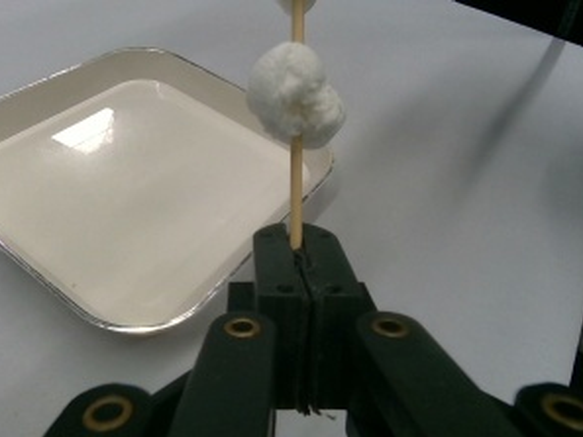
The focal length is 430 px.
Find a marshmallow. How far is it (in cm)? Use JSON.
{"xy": [295, 102], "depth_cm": 9.3}
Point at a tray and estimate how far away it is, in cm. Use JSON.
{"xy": [112, 171], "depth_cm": 20.8}
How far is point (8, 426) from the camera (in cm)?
13.2
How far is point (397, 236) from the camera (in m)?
0.208
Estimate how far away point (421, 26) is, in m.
0.381
